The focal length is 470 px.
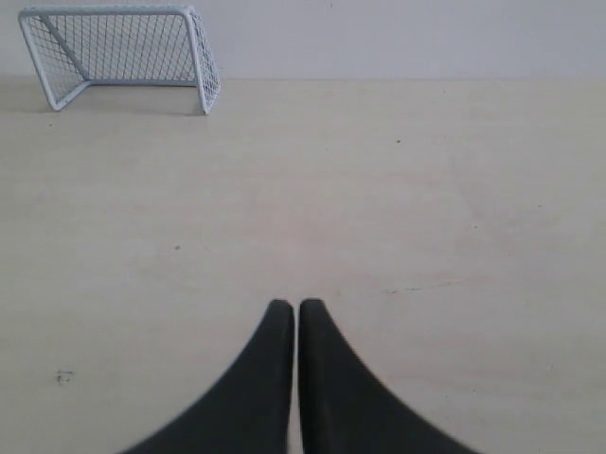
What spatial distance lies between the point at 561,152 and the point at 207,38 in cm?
46.5

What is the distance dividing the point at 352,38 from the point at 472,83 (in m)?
0.181

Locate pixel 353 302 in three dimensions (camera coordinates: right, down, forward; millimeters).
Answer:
(38, 69, 341)

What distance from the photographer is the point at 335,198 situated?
44.5 cm

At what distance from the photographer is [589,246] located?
0.384 m

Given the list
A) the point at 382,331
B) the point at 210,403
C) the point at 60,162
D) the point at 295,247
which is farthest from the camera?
the point at 60,162

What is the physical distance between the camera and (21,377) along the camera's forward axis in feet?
0.981

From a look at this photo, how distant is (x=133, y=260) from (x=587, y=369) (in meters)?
0.333

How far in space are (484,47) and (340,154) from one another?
0.286 metres

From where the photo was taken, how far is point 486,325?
0.322m

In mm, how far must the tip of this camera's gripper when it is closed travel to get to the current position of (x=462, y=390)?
206

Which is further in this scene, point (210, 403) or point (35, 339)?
point (35, 339)

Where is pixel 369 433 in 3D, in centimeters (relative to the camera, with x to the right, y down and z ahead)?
(0.9, 3.0, 6.3)

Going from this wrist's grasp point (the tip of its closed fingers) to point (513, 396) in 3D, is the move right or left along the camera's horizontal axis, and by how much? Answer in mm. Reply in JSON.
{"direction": "right", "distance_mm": 127}

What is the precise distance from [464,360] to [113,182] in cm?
36.5

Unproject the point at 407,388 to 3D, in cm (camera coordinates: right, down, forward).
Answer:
(6.5, 11.0, 28.6)

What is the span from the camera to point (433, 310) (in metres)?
0.333

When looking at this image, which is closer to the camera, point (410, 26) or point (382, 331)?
point (382, 331)

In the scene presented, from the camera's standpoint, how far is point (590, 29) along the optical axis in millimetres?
611

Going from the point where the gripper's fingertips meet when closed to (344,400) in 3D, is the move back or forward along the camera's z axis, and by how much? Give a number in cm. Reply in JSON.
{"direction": "back", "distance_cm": 4.7}

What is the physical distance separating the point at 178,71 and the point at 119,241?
33.2cm

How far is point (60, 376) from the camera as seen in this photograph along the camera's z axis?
0.299m

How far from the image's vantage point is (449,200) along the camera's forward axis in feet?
1.439

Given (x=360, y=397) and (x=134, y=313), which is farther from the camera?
(x=134, y=313)

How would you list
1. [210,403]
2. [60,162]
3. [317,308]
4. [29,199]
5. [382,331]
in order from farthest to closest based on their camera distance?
1. [60,162]
2. [29,199]
3. [382,331]
4. [317,308]
5. [210,403]

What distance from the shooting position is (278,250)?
38.8cm

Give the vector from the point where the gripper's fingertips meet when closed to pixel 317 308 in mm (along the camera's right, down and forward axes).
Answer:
(4, -8, -10)
